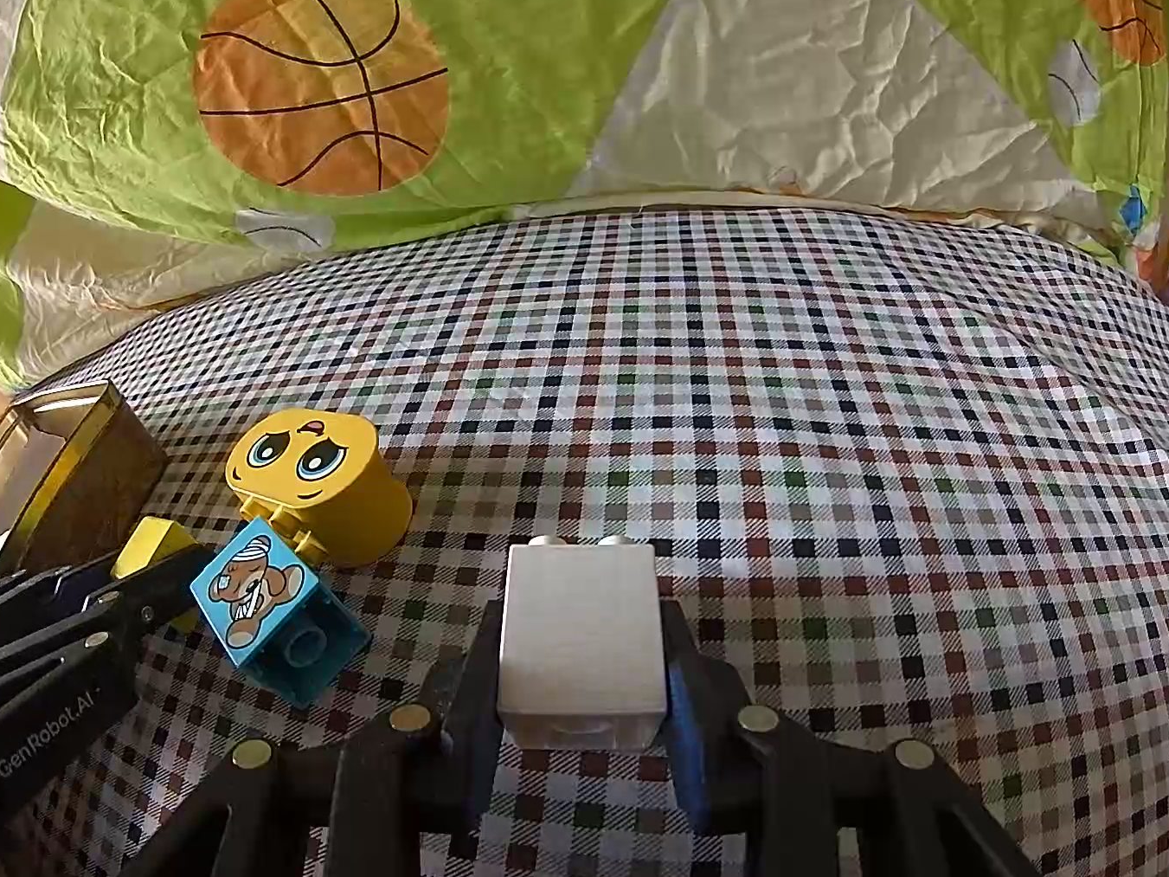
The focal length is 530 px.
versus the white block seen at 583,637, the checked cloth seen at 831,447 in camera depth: farther
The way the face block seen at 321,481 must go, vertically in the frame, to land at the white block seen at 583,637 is down.
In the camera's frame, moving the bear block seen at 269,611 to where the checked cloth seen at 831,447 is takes 15.8 centimeters right, 4.3 centimeters up and 5.1 centimeters forward.
